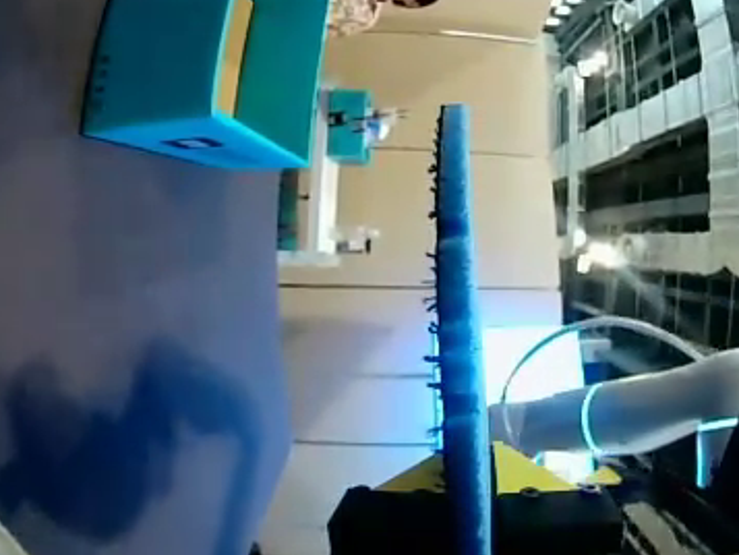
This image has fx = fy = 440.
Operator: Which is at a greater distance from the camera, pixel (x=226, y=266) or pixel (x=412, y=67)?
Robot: The farther one is pixel (x=412, y=67).
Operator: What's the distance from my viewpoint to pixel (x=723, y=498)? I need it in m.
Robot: 0.177 meters from the camera.
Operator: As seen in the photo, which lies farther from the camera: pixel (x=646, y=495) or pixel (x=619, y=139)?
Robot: Pixel (x=619, y=139) lies farther out.
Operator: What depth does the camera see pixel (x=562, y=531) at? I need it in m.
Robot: The depth is 0.065 meters.
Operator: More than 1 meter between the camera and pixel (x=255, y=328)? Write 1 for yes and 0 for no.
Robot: 0
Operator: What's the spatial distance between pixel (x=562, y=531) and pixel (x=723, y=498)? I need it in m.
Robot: I get 0.227 meters.
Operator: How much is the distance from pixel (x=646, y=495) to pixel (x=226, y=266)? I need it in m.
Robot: About 0.655 meters.
